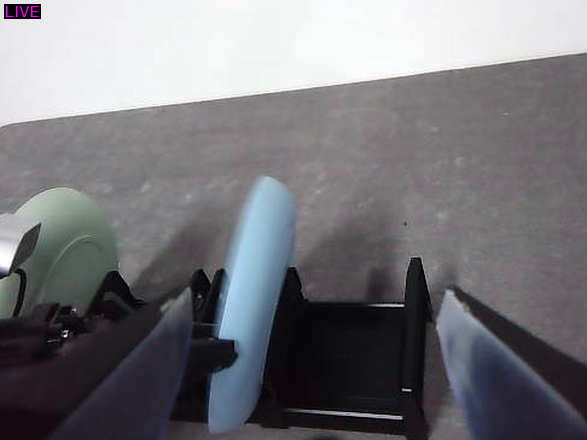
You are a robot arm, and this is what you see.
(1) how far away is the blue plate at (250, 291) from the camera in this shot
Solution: 34.5 cm.
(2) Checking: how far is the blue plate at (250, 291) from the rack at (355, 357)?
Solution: 17.7 cm.
